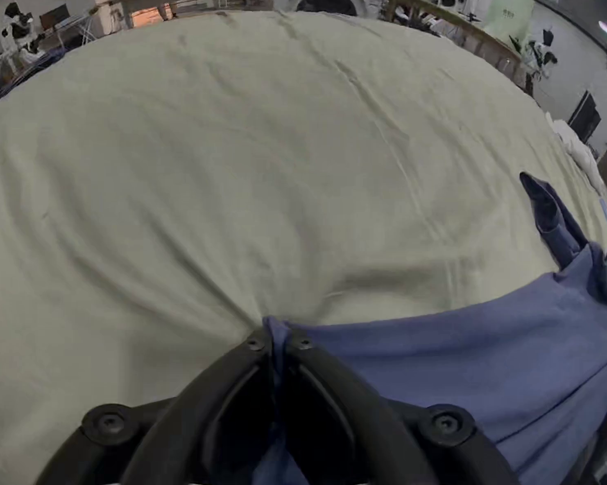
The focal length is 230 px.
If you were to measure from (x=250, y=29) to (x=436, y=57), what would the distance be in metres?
0.409

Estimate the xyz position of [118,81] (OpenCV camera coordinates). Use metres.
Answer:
(-0.214, -0.191, 0.170)

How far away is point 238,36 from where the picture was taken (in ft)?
0.819

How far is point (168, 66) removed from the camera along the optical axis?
0.189m

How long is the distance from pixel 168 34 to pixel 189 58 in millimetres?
193

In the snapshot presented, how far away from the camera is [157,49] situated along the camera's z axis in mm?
218

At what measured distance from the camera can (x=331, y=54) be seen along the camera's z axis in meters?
0.243

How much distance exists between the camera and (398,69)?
10.04 inches

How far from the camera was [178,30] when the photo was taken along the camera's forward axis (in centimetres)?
26.7

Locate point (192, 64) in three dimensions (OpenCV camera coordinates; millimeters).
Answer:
(-121, -202, 191)

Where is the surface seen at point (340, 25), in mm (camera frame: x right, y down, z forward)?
(103, -481, 367)

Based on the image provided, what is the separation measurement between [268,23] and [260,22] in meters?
0.017

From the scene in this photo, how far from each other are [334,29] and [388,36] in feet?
0.502

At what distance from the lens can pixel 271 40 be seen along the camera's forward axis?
25.0cm

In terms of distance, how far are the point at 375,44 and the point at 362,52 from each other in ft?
0.317

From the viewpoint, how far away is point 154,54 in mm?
208

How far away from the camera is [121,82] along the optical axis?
0.554 ft
